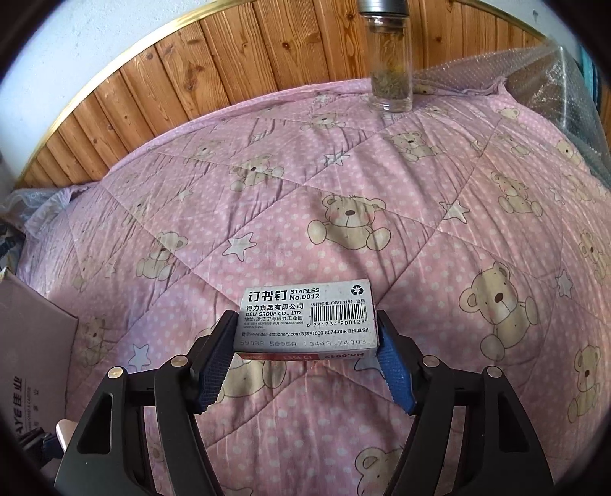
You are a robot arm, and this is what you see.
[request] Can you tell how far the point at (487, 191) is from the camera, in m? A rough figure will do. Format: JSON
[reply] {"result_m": 0.16}
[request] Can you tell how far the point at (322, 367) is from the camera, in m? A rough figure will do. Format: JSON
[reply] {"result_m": 0.12}
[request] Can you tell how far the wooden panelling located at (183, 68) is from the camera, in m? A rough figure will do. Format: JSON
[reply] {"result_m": 0.28}
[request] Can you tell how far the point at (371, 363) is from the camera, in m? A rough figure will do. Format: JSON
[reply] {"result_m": 0.11}
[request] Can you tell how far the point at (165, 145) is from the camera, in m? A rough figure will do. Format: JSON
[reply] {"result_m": 0.37}
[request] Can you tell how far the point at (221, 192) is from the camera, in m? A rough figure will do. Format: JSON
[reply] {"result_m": 0.23}
